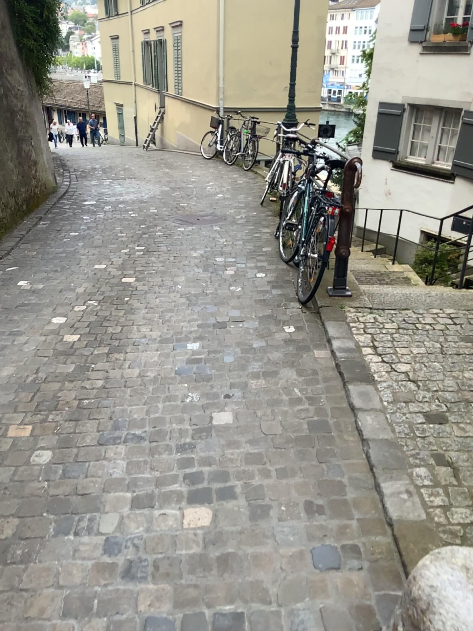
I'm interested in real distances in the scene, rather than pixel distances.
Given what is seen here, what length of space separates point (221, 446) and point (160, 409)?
43 centimetres

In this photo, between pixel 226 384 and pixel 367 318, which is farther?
pixel 367 318

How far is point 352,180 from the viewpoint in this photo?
345cm

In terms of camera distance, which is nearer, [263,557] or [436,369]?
[263,557]

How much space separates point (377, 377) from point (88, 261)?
312cm

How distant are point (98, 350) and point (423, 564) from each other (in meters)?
2.43

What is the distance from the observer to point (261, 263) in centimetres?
473

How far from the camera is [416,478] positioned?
200 centimetres

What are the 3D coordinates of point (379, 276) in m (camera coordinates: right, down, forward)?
(1.21, -0.27, 4.38)

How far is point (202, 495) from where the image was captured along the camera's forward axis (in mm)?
1979

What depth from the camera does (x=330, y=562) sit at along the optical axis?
5.53 feet

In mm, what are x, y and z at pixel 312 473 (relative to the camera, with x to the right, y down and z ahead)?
(308, 655, 2078)

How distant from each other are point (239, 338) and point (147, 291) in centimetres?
113

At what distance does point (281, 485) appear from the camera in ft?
6.63

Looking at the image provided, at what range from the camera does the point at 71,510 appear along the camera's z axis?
75.9 inches

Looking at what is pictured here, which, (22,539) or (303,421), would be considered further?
(303,421)

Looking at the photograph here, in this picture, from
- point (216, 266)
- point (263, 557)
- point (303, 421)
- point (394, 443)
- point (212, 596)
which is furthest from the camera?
point (216, 266)

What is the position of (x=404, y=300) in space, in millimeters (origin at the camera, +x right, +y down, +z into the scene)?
(1199, -56, 3713)

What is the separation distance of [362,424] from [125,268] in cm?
290

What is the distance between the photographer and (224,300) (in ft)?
12.7

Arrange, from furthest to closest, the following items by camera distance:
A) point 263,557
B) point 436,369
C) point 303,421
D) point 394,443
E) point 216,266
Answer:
point 216,266, point 436,369, point 303,421, point 394,443, point 263,557

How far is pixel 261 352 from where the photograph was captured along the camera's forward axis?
122 inches

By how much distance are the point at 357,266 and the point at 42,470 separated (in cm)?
335
